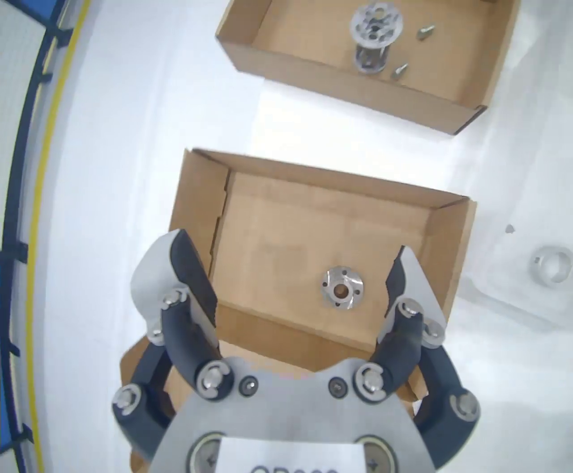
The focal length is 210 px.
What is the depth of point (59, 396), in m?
1.06
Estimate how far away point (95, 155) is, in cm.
101.7
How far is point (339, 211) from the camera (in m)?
0.28
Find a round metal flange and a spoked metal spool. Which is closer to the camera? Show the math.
Round metal flange: pixel (343, 288), depth ~ 27.9 cm
Spoked metal spool: pixel (373, 26), depth ~ 21.4 cm
Comparison: 21.4 < 27.9
Answer: spoked metal spool
